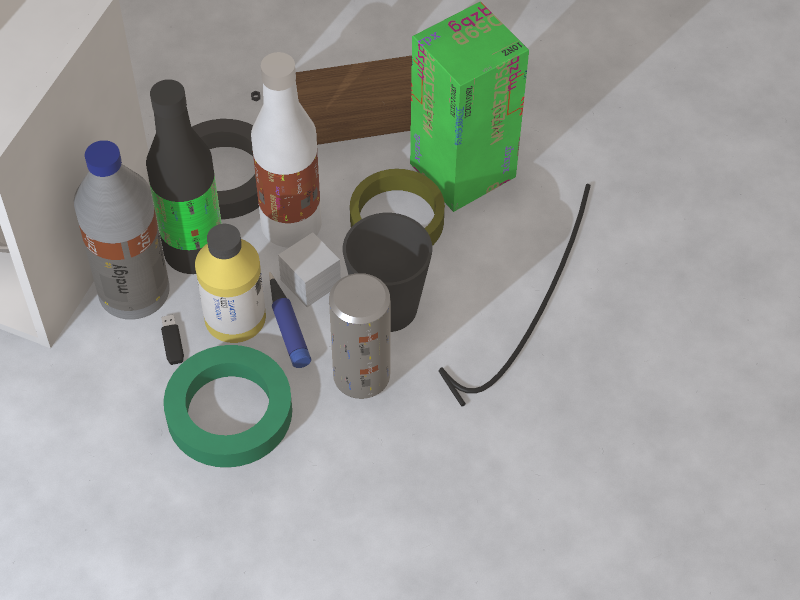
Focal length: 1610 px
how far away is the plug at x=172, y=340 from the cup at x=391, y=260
Approx. 0.22 m
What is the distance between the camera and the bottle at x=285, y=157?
Approx. 1.47 m
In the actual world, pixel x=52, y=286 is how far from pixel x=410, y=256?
Approx. 0.33 m
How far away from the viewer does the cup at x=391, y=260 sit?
Approx. 1.53 m
